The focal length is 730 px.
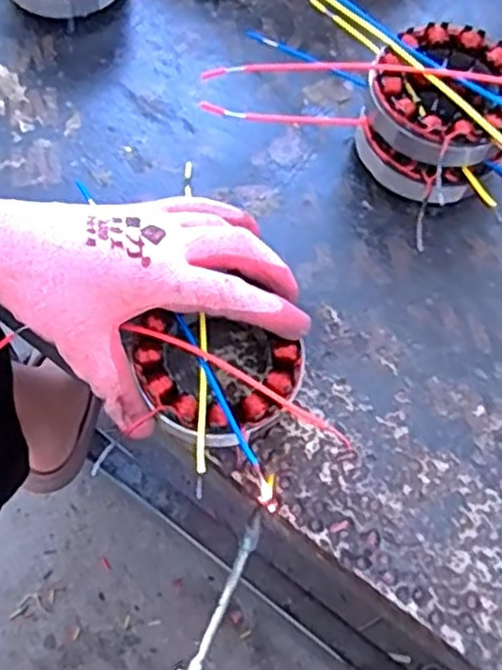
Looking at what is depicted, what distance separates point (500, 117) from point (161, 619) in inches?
27.01

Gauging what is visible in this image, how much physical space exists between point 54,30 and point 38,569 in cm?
64.1

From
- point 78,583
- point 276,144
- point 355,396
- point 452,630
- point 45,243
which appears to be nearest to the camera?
point 45,243

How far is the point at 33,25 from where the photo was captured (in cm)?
48.4

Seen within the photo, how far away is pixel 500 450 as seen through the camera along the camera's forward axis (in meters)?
0.393

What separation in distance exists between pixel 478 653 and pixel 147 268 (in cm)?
23.3

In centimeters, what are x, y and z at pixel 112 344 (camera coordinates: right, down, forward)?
(-6.7, 0.4, 34.3)

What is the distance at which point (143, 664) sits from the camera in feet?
2.761

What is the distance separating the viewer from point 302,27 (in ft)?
1.655

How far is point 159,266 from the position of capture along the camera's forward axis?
0.333m

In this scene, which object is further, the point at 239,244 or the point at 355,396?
the point at 355,396

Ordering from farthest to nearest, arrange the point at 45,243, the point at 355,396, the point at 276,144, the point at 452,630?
the point at 276,144, the point at 355,396, the point at 452,630, the point at 45,243

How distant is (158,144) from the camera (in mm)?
454

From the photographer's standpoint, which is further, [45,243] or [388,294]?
[388,294]

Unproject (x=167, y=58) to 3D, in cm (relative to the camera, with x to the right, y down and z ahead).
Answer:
(-5.8, -18.8, 48.2)

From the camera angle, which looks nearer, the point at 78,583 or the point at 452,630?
the point at 452,630

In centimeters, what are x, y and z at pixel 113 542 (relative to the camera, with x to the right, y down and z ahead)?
(-17.3, 25.5, 89.5)

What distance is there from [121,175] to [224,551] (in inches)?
17.46

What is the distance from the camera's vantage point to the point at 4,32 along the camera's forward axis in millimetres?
484

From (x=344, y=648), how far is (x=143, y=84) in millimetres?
552

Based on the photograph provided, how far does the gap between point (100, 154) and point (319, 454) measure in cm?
22.7

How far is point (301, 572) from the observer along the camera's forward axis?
2.916 ft

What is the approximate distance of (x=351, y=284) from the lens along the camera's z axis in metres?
0.427
